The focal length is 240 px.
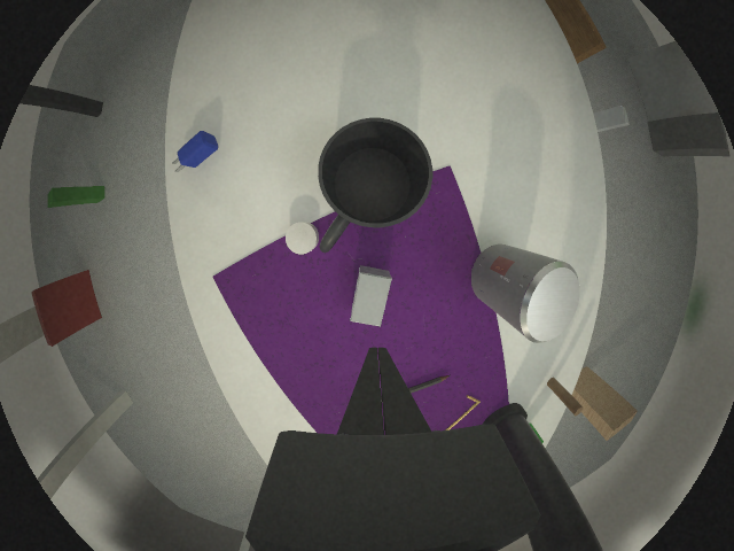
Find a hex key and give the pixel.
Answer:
(465, 412)

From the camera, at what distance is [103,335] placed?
1074 mm

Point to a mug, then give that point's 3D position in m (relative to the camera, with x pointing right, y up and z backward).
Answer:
(373, 176), at (0.006, 0.101, -0.233)

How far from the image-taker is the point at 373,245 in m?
0.254

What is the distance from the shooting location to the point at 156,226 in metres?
0.895

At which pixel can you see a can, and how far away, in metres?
(526, 289), 0.157 metres

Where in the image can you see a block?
(371, 295)

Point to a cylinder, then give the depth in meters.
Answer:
(564,396), 0.266 meters

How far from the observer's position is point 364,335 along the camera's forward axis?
0.281 m

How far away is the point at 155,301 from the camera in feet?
3.267

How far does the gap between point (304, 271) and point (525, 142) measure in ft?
1.032

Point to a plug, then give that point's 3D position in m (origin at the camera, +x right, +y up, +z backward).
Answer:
(196, 150), at (-0.189, 0.138, -0.196)

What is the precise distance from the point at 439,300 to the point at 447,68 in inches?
11.21

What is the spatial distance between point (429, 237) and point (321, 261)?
0.392 ft

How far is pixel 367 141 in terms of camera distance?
0.663ft

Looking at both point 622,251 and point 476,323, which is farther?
point 622,251

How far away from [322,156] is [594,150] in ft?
1.331

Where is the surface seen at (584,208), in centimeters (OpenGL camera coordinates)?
(31.9, 9.8, -24.3)

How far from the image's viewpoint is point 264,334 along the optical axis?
280 millimetres

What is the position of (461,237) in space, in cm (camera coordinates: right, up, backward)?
(10.5, 4.3, -25.3)

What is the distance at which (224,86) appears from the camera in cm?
20.1

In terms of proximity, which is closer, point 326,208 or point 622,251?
point 326,208

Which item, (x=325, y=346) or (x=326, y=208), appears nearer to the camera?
(x=326, y=208)
